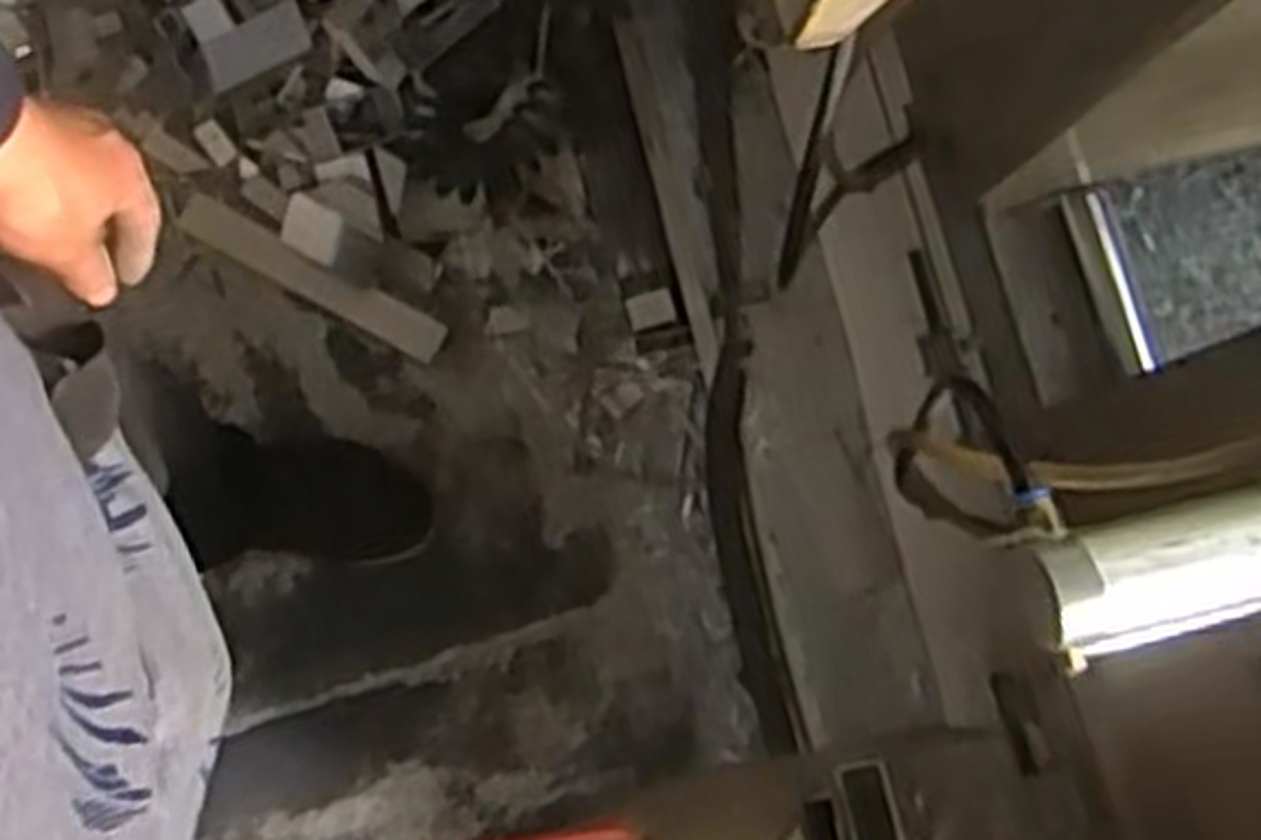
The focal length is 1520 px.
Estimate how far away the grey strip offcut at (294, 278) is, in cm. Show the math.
Opposite edges: (180, 205), (442, 349)
Actual span ≈ 27.8 cm
Apparent span = √((442 - 180)² + (349 - 205)²) = 299 px
Distance = focal length × actual span / apparent span = 1520 × 27.8 / 299 = 141.3 cm
